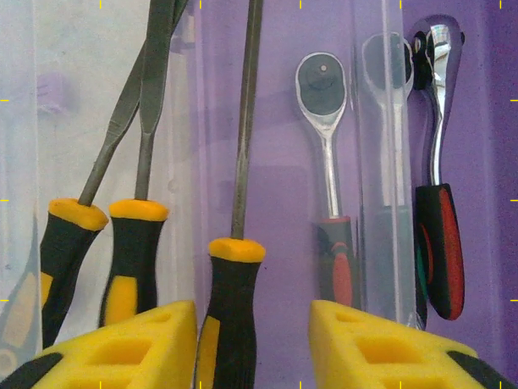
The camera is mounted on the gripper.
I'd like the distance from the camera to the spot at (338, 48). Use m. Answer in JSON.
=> {"estimate_m": 0.182}
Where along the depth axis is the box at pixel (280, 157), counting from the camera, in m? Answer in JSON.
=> {"estimate_m": 0.180}
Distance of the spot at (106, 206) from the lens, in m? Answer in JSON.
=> {"estimate_m": 0.182}
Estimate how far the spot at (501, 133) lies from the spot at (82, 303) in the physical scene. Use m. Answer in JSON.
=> {"estimate_m": 0.245}
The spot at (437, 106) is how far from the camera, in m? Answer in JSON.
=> {"estimate_m": 0.166}
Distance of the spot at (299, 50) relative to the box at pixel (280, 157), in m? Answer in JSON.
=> {"estimate_m": 0.061}
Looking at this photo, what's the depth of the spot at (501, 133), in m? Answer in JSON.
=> {"estimate_m": 0.177}
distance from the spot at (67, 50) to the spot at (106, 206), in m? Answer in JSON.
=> {"estimate_m": 0.091}
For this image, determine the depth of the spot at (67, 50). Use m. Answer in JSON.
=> {"estimate_m": 0.183}
